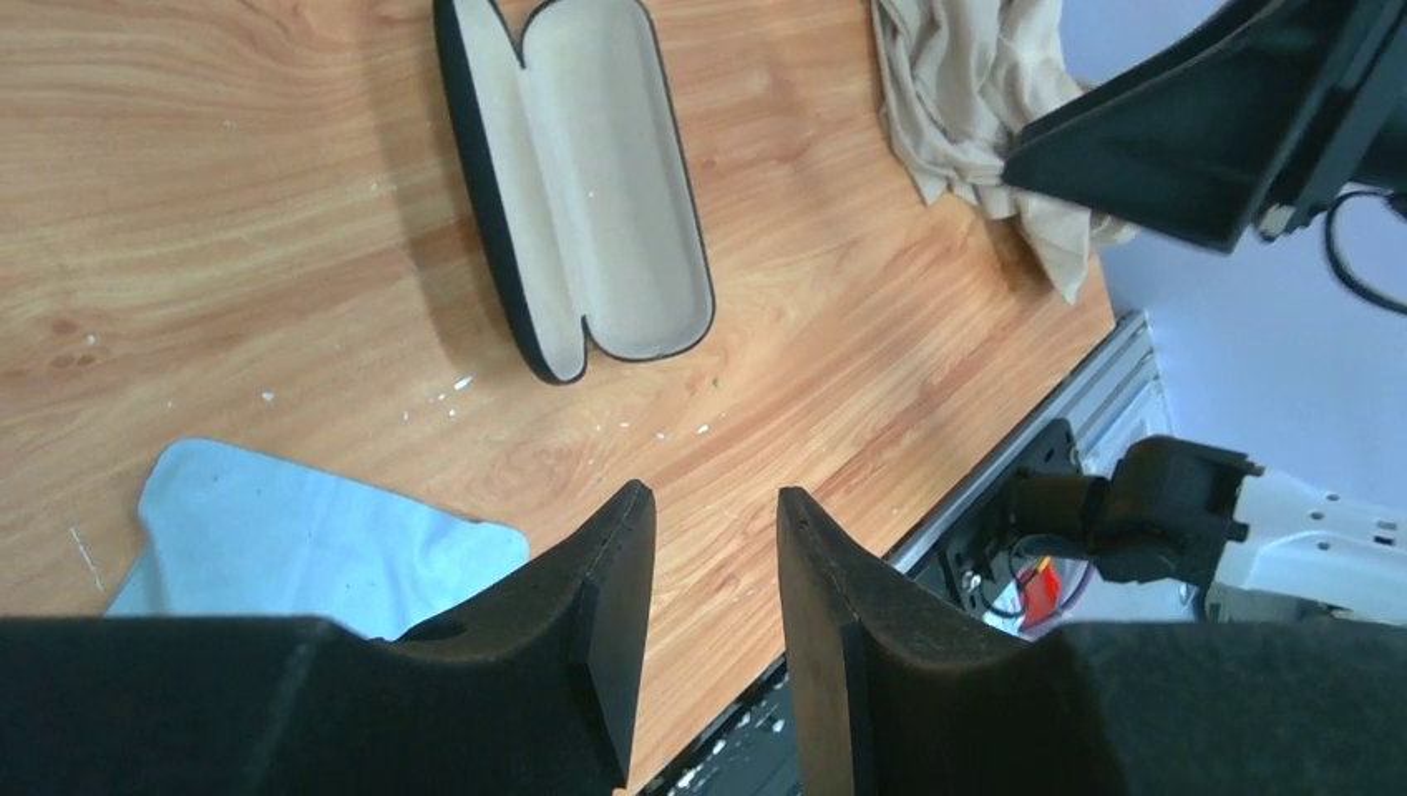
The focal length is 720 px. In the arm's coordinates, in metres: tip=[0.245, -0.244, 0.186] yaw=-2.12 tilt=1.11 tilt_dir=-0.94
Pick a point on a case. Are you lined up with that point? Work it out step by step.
Case: pixel (559, 100)
Spot straight below the gripper: (450, 482)
Gap right in the image ≈ 0.036 m
Gap up in the image ≈ 0.175 m
Image right, in the arm's axes = (cos(yaw), sin(yaw)) = (cos(-2.12), sin(-2.12)) = (-0.522, -0.853)
Image up, in the arm's axes = (-sin(yaw), cos(yaw)) = (0.853, -0.522)
Move = gap right · image right + gap up · image up = 0.036 · (-0.522, -0.853) + 0.175 · (0.853, -0.522) = (0.130, -0.122) m
Goal = tip + move = (0.245, -0.244) + (0.130, -0.122) = (0.375, -0.366) m
Distance to move = √(0.130² + (-0.122)²) = 0.178 m
Lined up (within 0.02 m)? 0.178 ≥ 0.02, so no
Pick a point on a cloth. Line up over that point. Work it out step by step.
Cloth: pixel (974, 75)
Spot straight below the gripper: (450, 482)
Gap right in the image ≈ 0.303 m
Gap up in the image ≈ 0.267 m
Image right, in the arm's axes = (cos(yaw), sin(yaw)) = (cos(-2.12), sin(-2.12)) = (-0.522, -0.853)
Image up, in the arm's axes = (-sin(yaw), cos(yaw)) = (0.853, -0.522)
Move = gap right · image right + gap up · image up = 0.303 · (-0.522, -0.853) + 0.267 · (0.853, -0.522) = (0.070, -0.398) m
Goal = tip + move = (0.245, -0.244) + (0.070, -0.398) = (0.315, -0.642) m
Distance to move = √(0.070² + (-0.398)²) = 0.404 m
Lined up before the move (within 0.02 m)? 0.404 ≥ 0.02, so no
